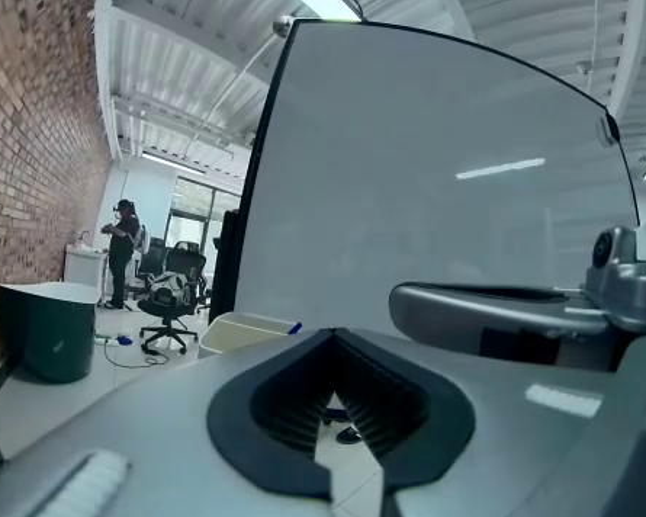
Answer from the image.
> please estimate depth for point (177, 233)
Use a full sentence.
Looking through the camera, point (177, 233) is about 3.609 m away.
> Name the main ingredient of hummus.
Chickpeas
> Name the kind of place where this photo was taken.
An office or workshop space
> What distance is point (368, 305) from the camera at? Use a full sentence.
Point (368, 305) appears at a camera distance of 0.344 m.
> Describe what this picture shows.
A wide-angle view past a dark gripper shows a large whiteboard, a brick wall, a dark green container, office chairs and a person standing in the background.
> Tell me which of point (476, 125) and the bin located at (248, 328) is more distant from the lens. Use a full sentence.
Of the pair point (476, 125) and the bin located at (248, 328), the one farther out is point (476, 125).
